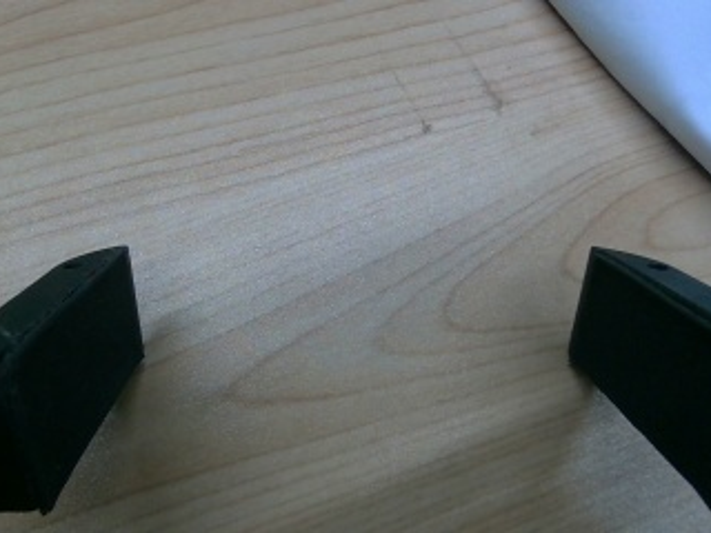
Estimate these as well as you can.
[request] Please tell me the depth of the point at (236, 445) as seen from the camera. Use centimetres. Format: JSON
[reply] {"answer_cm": 8.8}
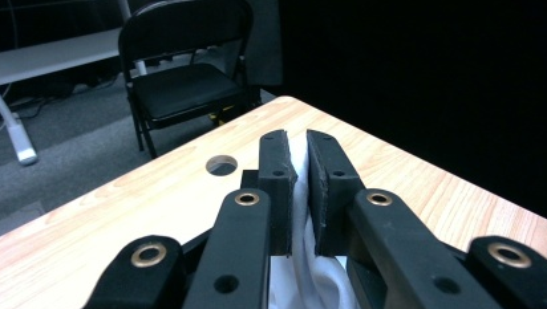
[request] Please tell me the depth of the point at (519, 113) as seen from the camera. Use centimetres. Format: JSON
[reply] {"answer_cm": 74.0}
